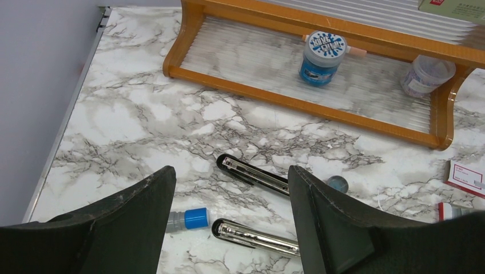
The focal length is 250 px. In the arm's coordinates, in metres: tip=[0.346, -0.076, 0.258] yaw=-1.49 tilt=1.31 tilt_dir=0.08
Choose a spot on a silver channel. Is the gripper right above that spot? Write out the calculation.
Silver channel: at (234, 232)
Spot straight below the gripper: (237, 222)
Gap right in the picture ≈ -0.003 m
Gap up in the picture ≈ -0.017 m
Picture right, in the arm's axes = (cos(yaw), sin(yaw)) = (cos(-1.49), sin(-1.49)) = (0.081, -0.997)
Picture up, in the arm's axes = (-sin(yaw), cos(yaw)) = (0.997, 0.081)
Move = gap right * picture right + gap up * picture up = -0.003 * (0.081, -0.997) + (-0.017) * (0.997, 0.081) = (-0.017, 0.002) m
New position = tip + move = (0.346, -0.076) + (-0.017, 0.002) = (0.329, -0.074) m
Length of the move = sqrt((-0.017)^2 + 0.002^2) = 0.017 m
Lined up (within 0.02 m)? 0.017 < 0.02, so yes
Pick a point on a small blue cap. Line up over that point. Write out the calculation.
Small blue cap: at (196, 216)
Spot straight below the gripper: (237, 222)
Gap right in the picture ≈ -0.057 m
Gap up in the picture ≈ 0.005 m
Picture right, in the arm's axes = (cos(yaw), sin(yaw)) = (cos(-1.49), sin(-1.49)) = (0.081, -0.997)
Picture up, in the arm's axes = (-sin(yaw), cos(yaw)) = (0.997, 0.081)
Move = gap right * picture right + gap up * picture up = -0.057 * (0.081, -0.997) + 0.005 * (0.997, 0.081) = (0.000, 0.057) m
New position = tip + move = (0.346, -0.076) + (0.000, 0.057) = (0.346, -0.019) m
Length of the move = sqrt(0.000^2 + 0.057^2) = 0.057 m
Lined up to begin with (within 0.02 m)? 0.057 >= 0.02, so no
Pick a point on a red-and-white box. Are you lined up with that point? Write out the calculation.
Red-and-white box: at (465, 178)
Spot straight below the gripper: (237, 222)
Gap right in the picture ≈ 0.357 m
Gap up in the picture ≈ 0.060 m
Picture right, in the arm's axes = (cos(yaw), sin(yaw)) = (cos(-1.49), sin(-1.49)) = (0.081, -0.997)
Picture up, in the arm's axes = (-sin(yaw), cos(yaw)) = (0.997, 0.081)
Move = gap right * picture right + gap up * picture up = 0.357 * (0.081, -0.997) + 0.060 * (0.997, 0.081) = (0.089, -0.351) m
New position = tip + move = (0.346, -0.076) + (0.089, -0.351) = (0.435, -0.427) m
Length of the move = sqrt(0.089^2 + (-0.351)^2) = 0.362 m
Lined up (within 0.02 m)? 0.362 >= 0.02, so no
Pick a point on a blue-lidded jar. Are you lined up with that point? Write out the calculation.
Blue-lidded jar: at (325, 47)
Spot straight below the gripper: (237, 222)
Gap right in the picture ≈ 0.141 m
Gap up in the picture ≈ 0.256 m
Picture right, in the arm's axes = (cos(yaw), sin(yaw)) = (cos(-1.49), sin(-1.49)) = (0.081, -0.997)
Picture up, in the arm's axes = (-sin(yaw), cos(yaw)) = (0.997, 0.081)
Move = gap right * picture right + gap up * picture up = 0.141 * (0.081, -0.997) + 0.256 * (0.997, 0.081) = (0.267, -0.120) m
New position = tip + move = (0.346, -0.076) + (0.267, -0.120) = (0.613, -0.196) m
Length of the move = sqrt(0.267^2 + (-0.120)^2) = 0.293 m
Lined up (within 0.02 m)? 0.293 >= 0.02, so no
